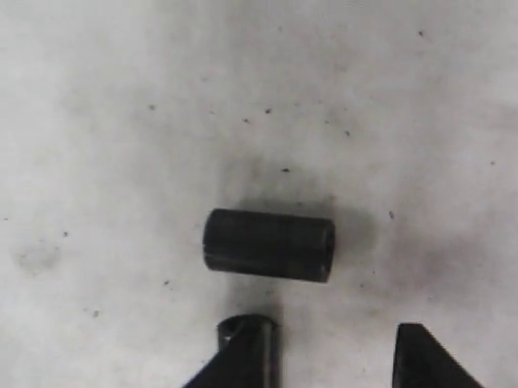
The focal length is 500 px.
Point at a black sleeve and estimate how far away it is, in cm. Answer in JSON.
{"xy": [268, 246], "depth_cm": 13.9}
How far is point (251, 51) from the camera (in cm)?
14.3
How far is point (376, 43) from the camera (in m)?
0.138
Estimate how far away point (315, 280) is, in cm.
14.0
